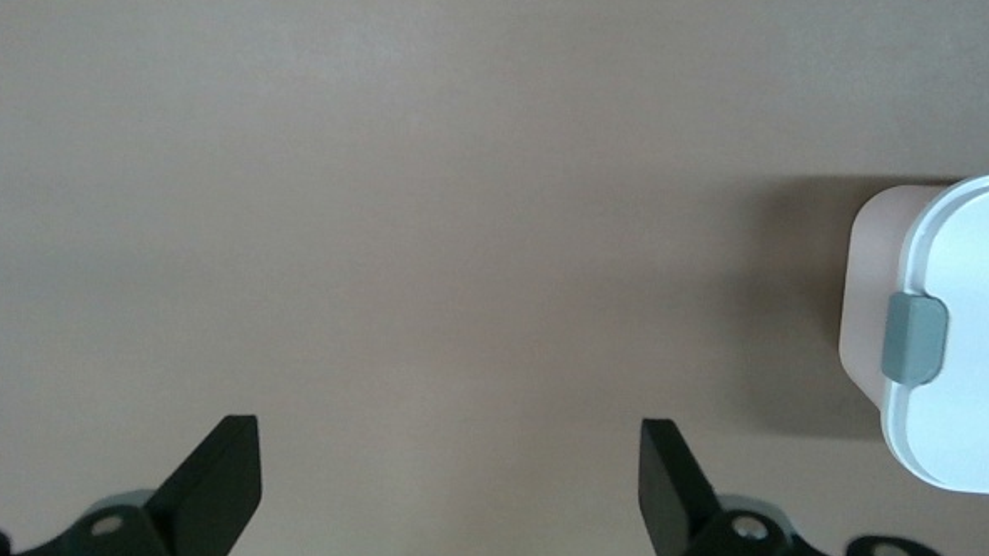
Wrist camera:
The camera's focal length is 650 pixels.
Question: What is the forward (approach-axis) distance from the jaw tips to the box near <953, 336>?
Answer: 28.9 cm

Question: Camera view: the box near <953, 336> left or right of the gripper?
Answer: Right

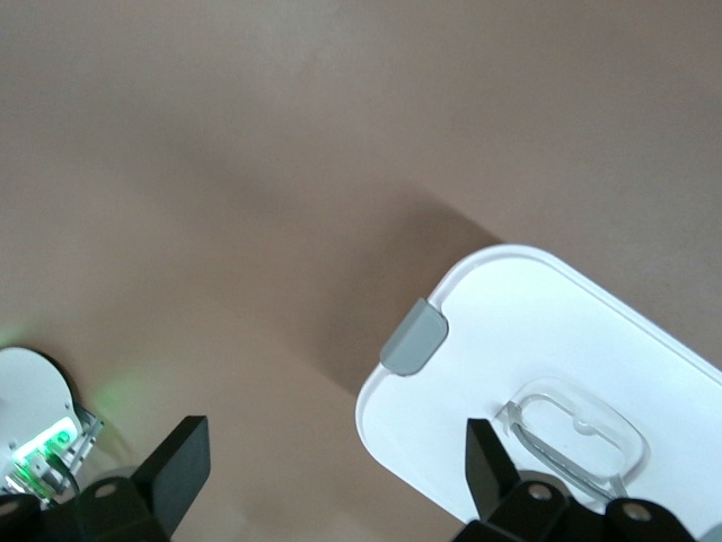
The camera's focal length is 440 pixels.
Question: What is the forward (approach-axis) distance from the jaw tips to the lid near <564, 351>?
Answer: 18.6 cm

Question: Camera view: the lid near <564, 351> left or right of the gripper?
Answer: Right

